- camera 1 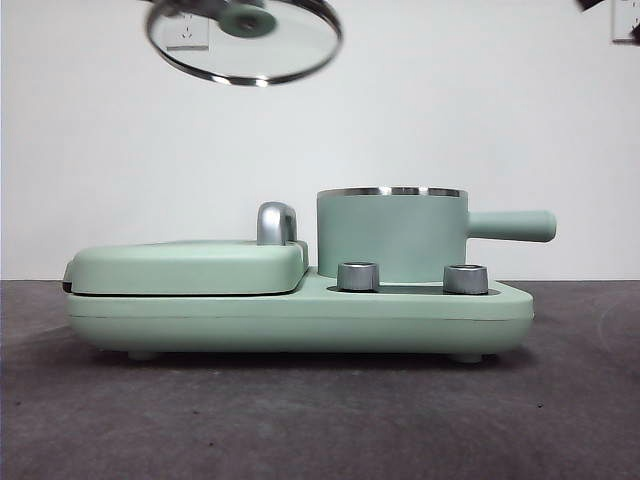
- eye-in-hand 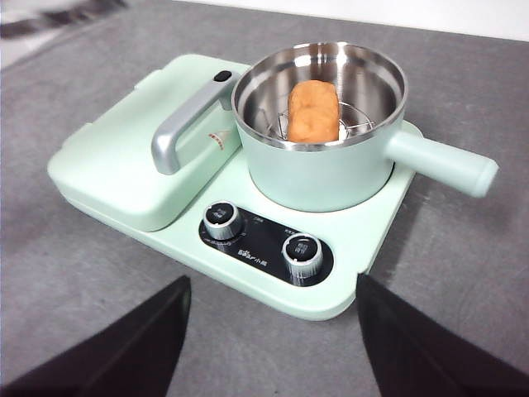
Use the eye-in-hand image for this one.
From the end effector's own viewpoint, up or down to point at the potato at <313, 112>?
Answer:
up
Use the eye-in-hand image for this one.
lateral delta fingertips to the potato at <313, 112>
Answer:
right by 3.6 cm
